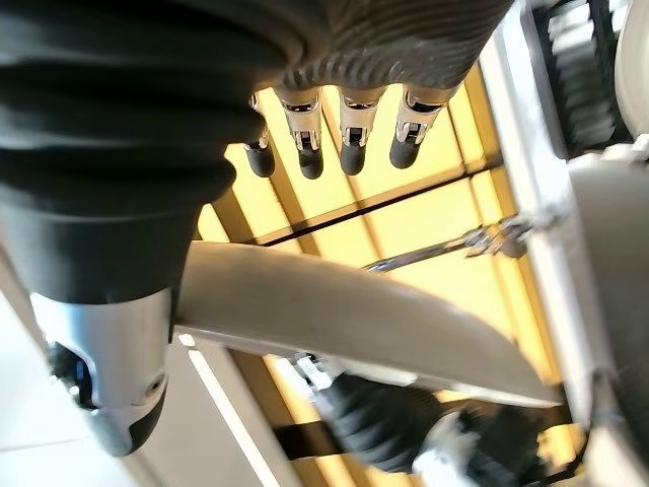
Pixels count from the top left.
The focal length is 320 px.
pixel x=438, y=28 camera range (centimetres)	6.2
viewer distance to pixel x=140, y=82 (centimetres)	4.5
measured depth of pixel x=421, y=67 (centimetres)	7.7
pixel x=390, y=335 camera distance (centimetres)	11.2
